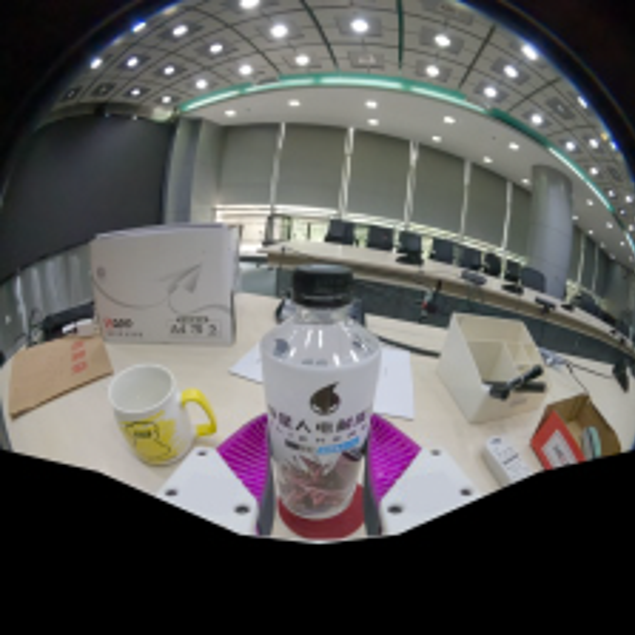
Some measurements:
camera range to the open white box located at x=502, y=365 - 35.7cm.
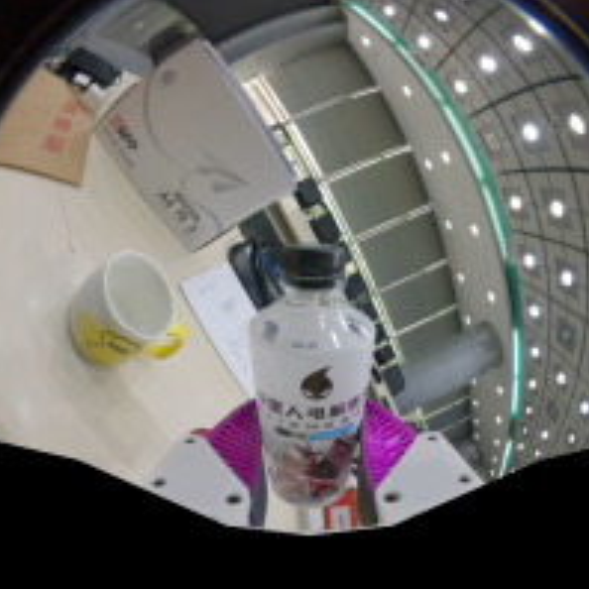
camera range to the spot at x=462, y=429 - 679.9cm.
